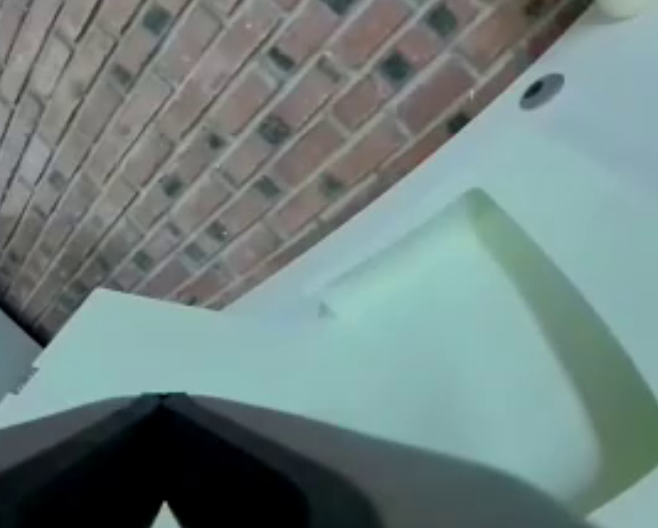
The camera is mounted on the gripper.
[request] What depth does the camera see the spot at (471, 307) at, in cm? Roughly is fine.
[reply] about 31 cm
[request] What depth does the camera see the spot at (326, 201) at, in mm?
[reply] about 585 mm
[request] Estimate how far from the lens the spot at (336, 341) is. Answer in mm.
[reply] about 399 mm
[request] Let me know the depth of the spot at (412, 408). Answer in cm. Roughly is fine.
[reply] about 28 cm
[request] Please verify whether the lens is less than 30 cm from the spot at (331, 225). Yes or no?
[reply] no
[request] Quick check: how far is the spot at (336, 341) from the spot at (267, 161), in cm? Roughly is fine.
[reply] about 29 cm
